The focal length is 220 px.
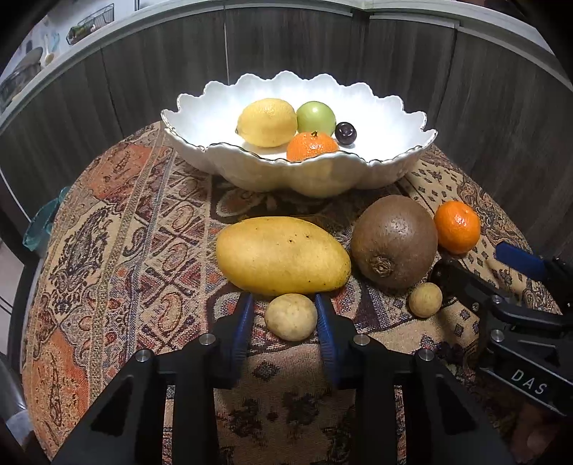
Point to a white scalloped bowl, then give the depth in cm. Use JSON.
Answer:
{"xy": [251, 172], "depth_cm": 12.6}

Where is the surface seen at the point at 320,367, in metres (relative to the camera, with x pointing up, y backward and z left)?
(-0.065, -0.101, -0.019)

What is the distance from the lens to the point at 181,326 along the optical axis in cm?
11.2

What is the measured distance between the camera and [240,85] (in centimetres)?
26.1

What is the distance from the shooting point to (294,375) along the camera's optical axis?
9.9 cm

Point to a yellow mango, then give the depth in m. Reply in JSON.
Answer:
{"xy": [283, 256], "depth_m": 0.110}

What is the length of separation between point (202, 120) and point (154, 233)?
15.5 cm

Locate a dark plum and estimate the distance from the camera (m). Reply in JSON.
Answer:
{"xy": [346, 133], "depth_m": 0.219}

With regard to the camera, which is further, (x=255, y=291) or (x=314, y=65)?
(x=314, y=65)

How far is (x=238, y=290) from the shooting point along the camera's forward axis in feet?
0.424

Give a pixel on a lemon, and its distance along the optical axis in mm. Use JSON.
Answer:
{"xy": [267, 122], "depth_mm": 186}

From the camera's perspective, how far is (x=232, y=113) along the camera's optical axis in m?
0.259

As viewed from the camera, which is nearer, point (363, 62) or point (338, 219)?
point (338, 219)

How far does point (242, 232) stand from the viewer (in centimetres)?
11.4

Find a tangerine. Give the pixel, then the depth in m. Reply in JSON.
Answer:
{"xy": [312, 147], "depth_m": 0.165}

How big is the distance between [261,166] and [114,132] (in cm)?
77.6

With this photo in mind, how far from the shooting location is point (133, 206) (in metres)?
0.174

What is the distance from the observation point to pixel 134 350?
0.321ft

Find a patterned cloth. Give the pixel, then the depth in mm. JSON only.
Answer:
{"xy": [143, 250], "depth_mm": 143}

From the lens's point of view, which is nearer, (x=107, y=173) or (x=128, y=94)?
(x=107, y=173)

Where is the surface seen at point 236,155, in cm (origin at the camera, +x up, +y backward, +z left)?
(4.8, -11.2, 2.6)

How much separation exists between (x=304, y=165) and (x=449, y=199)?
0.619ft

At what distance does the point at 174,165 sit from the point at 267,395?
0.780ft
